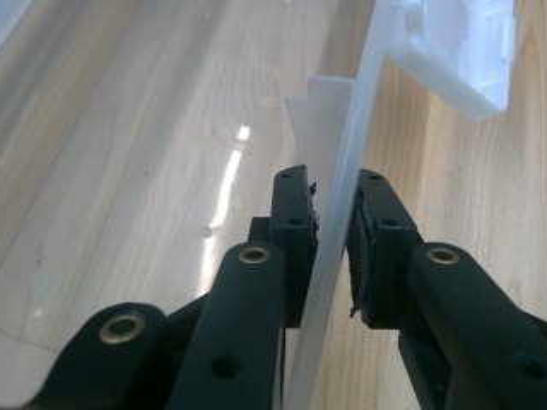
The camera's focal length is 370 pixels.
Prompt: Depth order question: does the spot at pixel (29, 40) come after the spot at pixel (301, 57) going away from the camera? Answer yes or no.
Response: yes

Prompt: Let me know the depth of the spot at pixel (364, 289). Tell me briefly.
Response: Around 3 inches.

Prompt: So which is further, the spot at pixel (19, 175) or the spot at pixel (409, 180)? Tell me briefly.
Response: The spot at pixel (19, 175).

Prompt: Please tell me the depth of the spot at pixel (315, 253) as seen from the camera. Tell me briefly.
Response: 3 inches or so.

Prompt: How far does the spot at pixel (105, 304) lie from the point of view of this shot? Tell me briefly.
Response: Close to 7 inches.

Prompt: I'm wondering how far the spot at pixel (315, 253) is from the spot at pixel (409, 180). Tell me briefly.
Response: Roughly 4 inches.

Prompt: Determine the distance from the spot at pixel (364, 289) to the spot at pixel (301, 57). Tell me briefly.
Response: Just about 7 inches.

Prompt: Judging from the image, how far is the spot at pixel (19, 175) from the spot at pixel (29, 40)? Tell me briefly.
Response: Around 4 inches, point to point.

